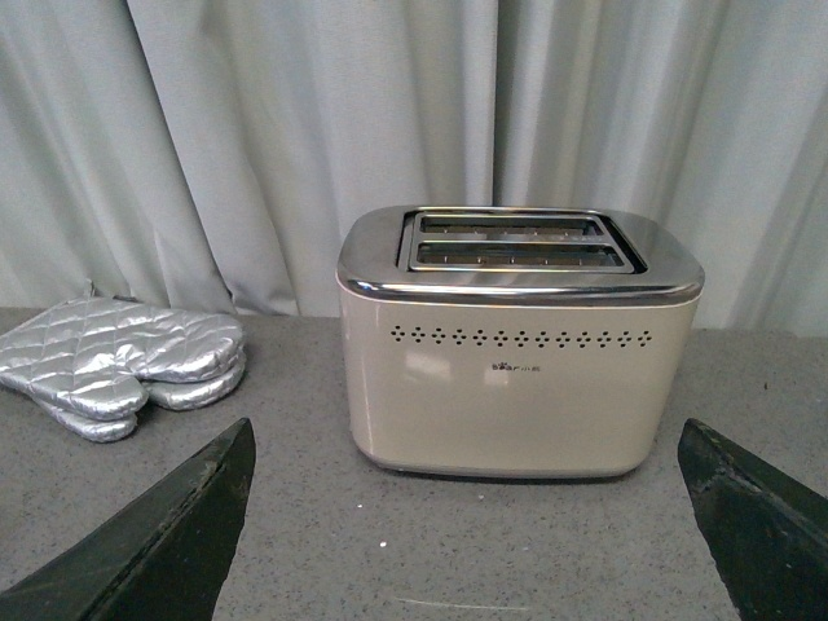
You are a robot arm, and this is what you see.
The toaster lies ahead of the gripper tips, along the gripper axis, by 20.9 centimeters.
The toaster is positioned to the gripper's right.
